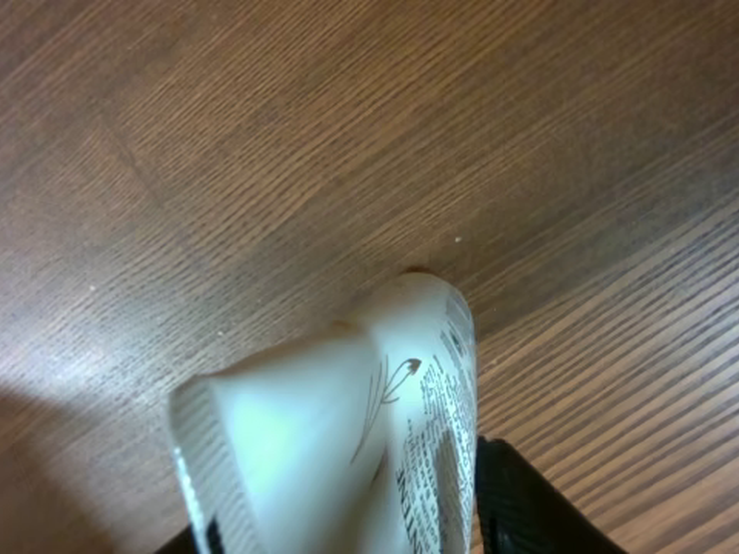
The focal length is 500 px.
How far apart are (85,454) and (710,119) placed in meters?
0.366

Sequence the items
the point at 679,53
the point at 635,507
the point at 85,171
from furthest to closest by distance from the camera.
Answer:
1. the point at 85,171
2. the point at 635,507
3. the point at 679,53

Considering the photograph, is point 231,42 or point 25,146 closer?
point 231,42

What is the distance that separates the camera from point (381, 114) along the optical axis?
9.48 inches

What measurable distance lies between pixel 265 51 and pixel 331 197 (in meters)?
0.078

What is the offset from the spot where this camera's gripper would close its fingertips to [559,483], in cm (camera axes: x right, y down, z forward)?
(9.2, 7.2, 15.5)

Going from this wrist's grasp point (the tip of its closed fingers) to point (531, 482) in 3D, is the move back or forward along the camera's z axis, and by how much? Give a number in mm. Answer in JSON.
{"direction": "back", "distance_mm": 24}

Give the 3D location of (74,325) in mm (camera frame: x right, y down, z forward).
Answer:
(-159, 26, 279)

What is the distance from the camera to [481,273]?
0.243m

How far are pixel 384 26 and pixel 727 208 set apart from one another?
0.183m

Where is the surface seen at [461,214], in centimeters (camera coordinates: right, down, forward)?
(4.5, -3.0, 24.1)

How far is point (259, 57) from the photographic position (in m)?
0.247

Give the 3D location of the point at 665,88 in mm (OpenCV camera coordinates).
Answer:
(136, -87, 219)

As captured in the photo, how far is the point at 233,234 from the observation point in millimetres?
260

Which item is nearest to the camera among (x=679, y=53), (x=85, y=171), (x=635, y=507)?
(x=679, y=53)

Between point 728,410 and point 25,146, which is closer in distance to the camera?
point 728,410

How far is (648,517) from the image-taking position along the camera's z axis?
244 millimetres

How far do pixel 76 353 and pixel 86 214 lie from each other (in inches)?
2.99

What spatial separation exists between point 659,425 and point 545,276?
0.095 meters

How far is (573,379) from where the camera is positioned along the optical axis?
0.794 feet

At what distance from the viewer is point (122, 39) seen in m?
0.256

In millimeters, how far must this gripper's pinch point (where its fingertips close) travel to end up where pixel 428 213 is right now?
164

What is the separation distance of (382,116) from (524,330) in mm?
125

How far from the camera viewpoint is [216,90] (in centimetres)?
25.2

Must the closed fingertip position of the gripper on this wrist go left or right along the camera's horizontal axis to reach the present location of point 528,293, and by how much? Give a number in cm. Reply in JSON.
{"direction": "right", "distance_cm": 7.2}

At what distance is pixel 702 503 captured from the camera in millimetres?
239

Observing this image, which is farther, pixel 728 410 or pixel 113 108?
pixel 113 108
